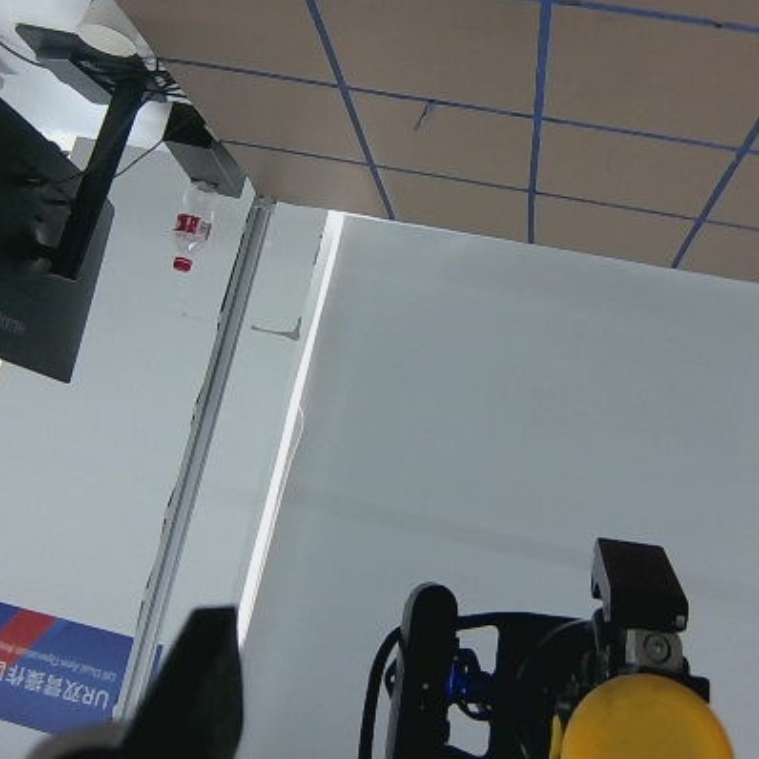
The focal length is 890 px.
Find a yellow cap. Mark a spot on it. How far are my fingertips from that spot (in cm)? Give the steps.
Where the fingertips would meet: at (504, 620), depth: about 16.0 cm
Yellow cap: at (639, 716), depth: about 26.8 cm
Forward = object depth - fingertip depth = 26.8 - 16.0 = 10.8 cm
Right of the fingertips: about 4.9 cm
Down from the fingertips: about 6.8 cm
Straight-line distance = sqrt(forward^2 + right^2 + down^2) = sqrt(10.8^2 + 4.9^2 + 6.8^2) = 13.7 cm
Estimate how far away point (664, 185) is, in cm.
116.0
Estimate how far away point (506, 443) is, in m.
2.563
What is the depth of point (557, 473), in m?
2.525
